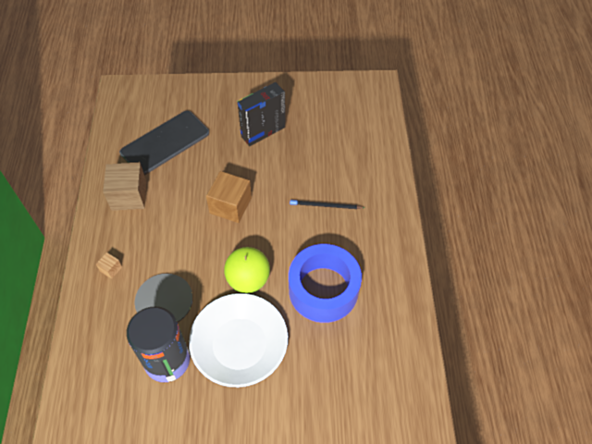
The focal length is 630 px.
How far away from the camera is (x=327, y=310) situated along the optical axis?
0.904 metres

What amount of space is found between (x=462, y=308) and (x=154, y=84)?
96.4cm

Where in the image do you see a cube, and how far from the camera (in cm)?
[228, 196], 99.8 cm

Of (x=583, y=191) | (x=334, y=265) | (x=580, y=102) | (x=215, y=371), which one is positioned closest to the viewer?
(x=215, y=371)

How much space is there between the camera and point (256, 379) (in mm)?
873

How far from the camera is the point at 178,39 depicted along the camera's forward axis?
2.164 m

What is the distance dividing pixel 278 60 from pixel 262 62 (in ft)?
0.186

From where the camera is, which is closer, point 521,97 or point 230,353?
point 230,353

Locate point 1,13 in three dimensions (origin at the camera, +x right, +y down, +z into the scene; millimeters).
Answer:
(-1049, -743, 2230)

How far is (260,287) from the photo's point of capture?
942mm

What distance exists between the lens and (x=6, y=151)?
1.903 meters

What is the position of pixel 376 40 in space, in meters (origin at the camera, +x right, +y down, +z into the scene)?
(0.280, -0.629, 2.166)

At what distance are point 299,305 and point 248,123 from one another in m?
0.334

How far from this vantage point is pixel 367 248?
3.314 feet

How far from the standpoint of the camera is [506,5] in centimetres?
226.6

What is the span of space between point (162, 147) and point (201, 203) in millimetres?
136

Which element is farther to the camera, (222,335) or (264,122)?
(264,122)

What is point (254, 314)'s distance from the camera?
3.080 ft
